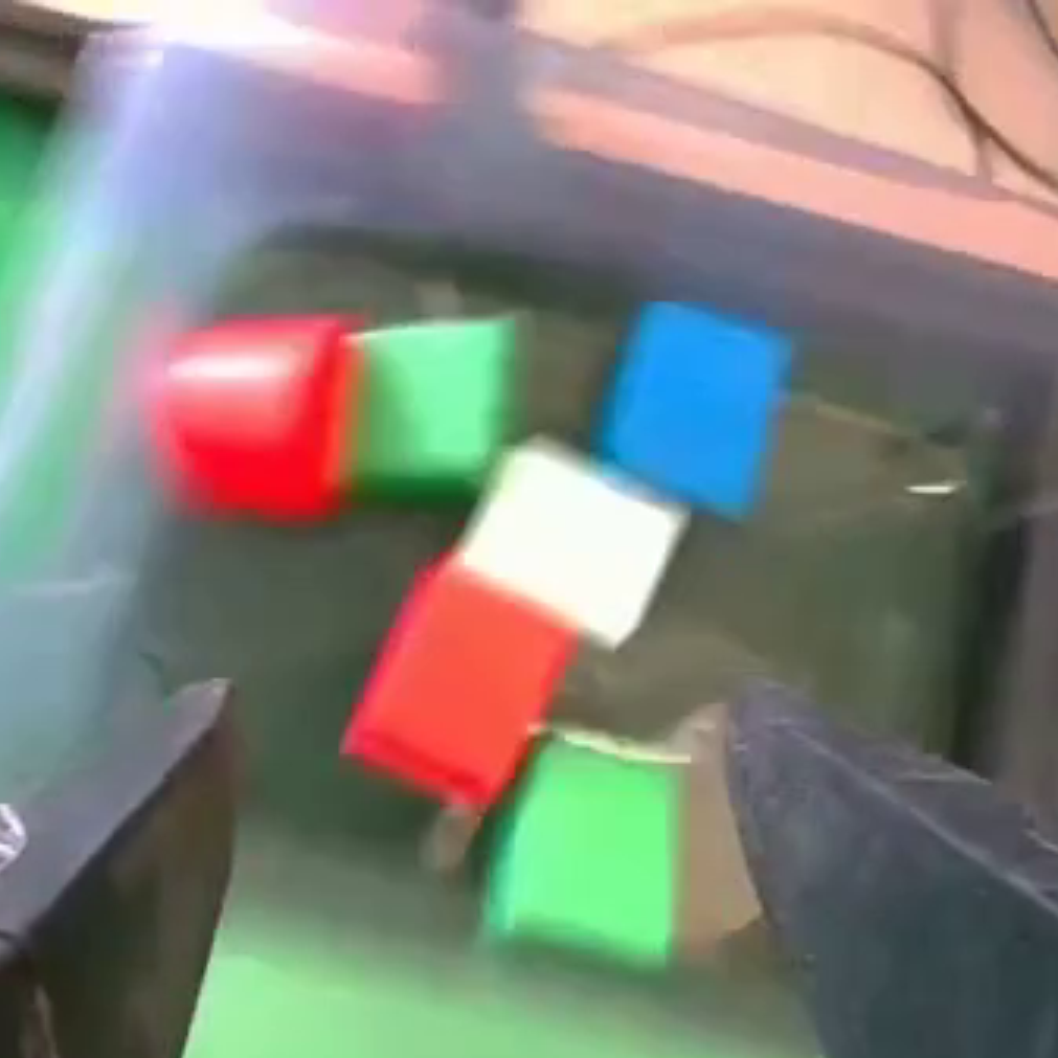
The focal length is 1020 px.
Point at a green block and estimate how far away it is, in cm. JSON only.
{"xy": [585, 877], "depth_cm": 19.6}
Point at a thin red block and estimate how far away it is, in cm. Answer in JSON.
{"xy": [466, 676], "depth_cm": 19.5}
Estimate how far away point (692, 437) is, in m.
0.21
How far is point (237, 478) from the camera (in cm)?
19.7
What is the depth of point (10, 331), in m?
0.22
